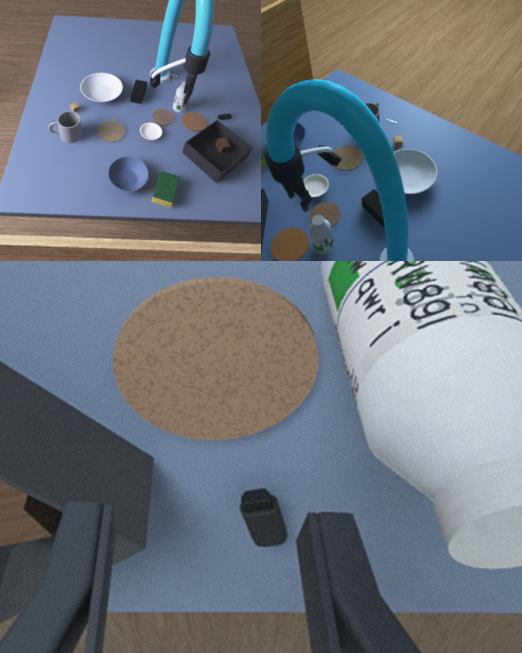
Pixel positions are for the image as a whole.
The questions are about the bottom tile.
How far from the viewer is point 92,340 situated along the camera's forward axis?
23.5 cm

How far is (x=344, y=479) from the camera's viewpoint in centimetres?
33.3

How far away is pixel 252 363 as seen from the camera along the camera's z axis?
0.249 metres

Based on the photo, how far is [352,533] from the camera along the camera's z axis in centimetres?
12.2

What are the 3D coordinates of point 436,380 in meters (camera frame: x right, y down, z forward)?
(0.045, -0.020, 0.142)

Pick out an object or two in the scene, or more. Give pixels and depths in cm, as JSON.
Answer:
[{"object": "bottle", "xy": [453, 381], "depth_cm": 14.0}, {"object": "coaster", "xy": [215, 359], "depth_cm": 24.5}, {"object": "block", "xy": [8, 514], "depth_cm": 27.7}, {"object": "plug", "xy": [263, 518], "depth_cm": 33.4}]

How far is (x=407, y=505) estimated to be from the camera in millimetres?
359

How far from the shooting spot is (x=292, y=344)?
243mm

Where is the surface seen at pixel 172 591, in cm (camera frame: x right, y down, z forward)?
(-7.7, 11.6, 44.4)

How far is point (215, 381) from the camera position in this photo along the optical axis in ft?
0.841

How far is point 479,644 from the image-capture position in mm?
2320

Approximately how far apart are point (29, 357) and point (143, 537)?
0.359 ft
